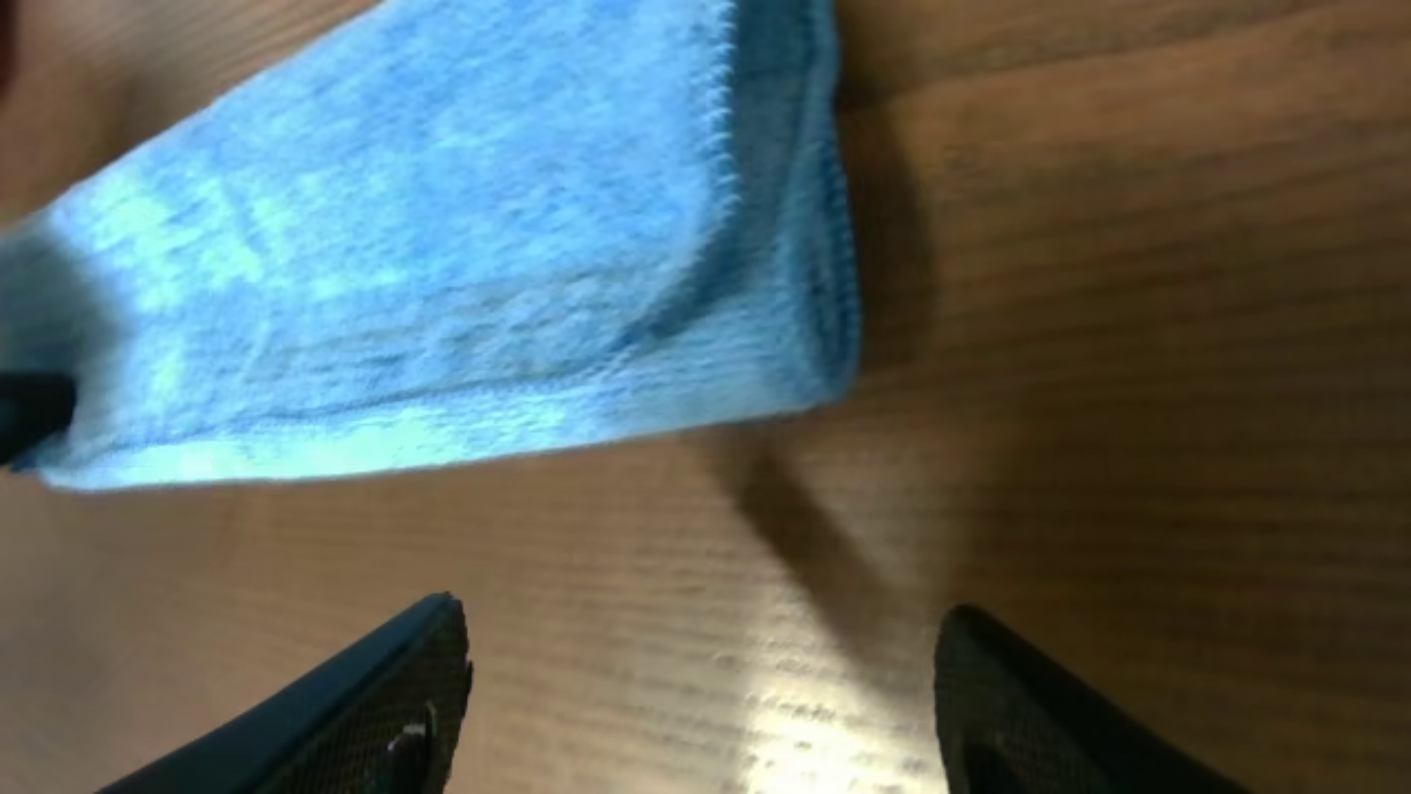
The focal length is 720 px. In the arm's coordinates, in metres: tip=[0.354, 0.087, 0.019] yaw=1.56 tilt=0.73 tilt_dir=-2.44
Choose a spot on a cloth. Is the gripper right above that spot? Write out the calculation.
Cloth: pixel (477, 250)
Where the gripper would land: (786, 617)
Error right in the picture ≈ -0.053 m
Error up in the picture ≈ 0.064 m
Picture right, in the arm's axes = (cos(yaw), sin(yaw)) = (cos(1.56), sin(1.56)) = (0.011, 1.000)
Picture up, in the arm's axes = (-sin(yaw), cos(yaw)) = (-1.000, 0.011)
Move = error right · picture right + error up · picture up = -0.053 · (0.011, 1.000) + 0.064 · (-1.000, 0.011) = (-0.065, -0.052) m
New position = tip + move = (0.354, 0.087) + (-0.065, -0.052) = (0.289, 0.035) m
Distance to move = √((-0.065)² + (-0.052)²) = 0.083 m
Lined up (within 0.02 m)? 0.083 ≥ 0.02, so no
